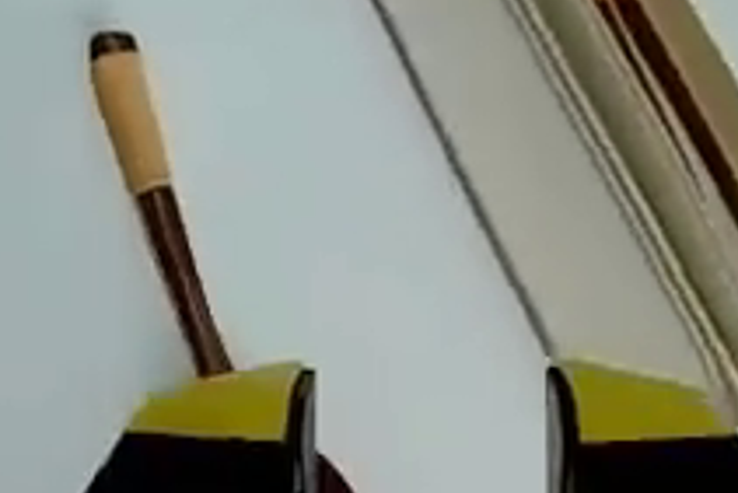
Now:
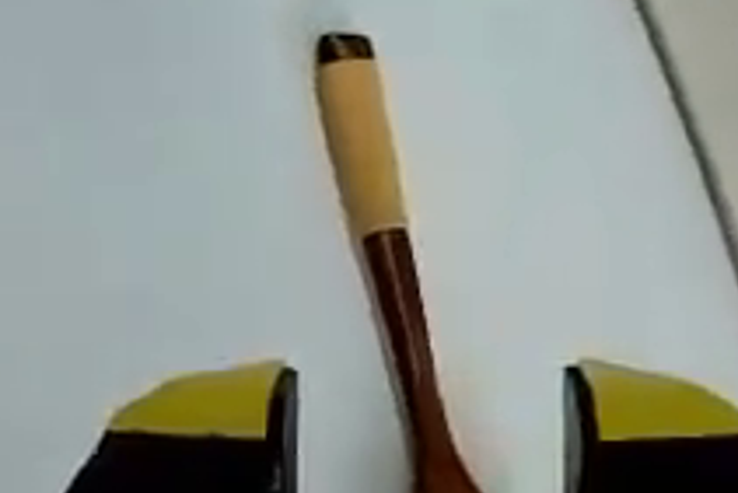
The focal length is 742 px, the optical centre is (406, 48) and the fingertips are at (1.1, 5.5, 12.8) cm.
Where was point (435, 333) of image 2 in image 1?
[207, 274]
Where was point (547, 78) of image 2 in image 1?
[287, 56]
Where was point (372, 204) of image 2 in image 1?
[143, 168]
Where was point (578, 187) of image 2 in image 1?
[321, 145]
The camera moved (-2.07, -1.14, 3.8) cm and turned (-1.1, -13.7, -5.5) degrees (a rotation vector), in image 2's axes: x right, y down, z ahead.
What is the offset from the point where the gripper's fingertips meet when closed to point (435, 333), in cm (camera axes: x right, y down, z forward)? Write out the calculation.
Match in image 1: (207, 274)
Lens distortion: large, but it has little effect on this depth
With the camera's turn undone = (207, 274) rotated by (1.1, 13.7, 5.5) degrees = (370, 240)
Parallax in y = 240 − 333 = -93 px
Pixels from centre = 240 − 48 = 192 px
Depth = (focal length × move down − pixels from centre × move ahead) ÷ parallax = (742 × (-1.14) − 192 × 3.8) ÷ (-93) = (-845.88 − 729.6) ÷ (-93) = -1575.48 ÷ (-93) = 16.9 cm
Right of the camera ≈ 0.7 cm
Down from the camera ≈ 6.9 cm
From the fingertips = (right, down, depth) − fingertips = (0.7, 6.9, 16.9) − (1.1, 5.5, 12.8) = (-0.4, 1.4, 4.1) cm
Between the fingers? no
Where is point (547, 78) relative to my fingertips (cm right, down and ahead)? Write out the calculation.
Match in image 1: (287, 56)
Lens distortion: small
With the camera's turn undone = (287, 56) rotated by (1.1, 13.7, 5.5) degrees = (466, 39)
Parallax in x = 466 − 547 = -81 px
Pixels from centre = 466 − 406 = 60 px
Depth = (focal length × move right − pixels from centre × move ahead) ÷ parallax = (742 × (-2.07) − 60 × 3.8) ÷ (-81) = (-1535.94 − 228) ÷ (-81) = -1763.94 ÷ (-81) = 21.8 cm
Right of the camera = (x − centre x) × depth ÷ focal length = (547 − 406) × 21.8 ÷ 742 = 4.1 cm
Down from the camera = (y − centre y) × depth ÷ focal length = (78 − 48) × 21.8 ÷ 742 = 0.9 cm
From the fingertips = (right, down, depth) − fingertips = (4.1, 0.9, 21.8) − (1.1, 5.5, 12.8) = (3.0, -4.6, 9.0) cm
Between the fingers? no
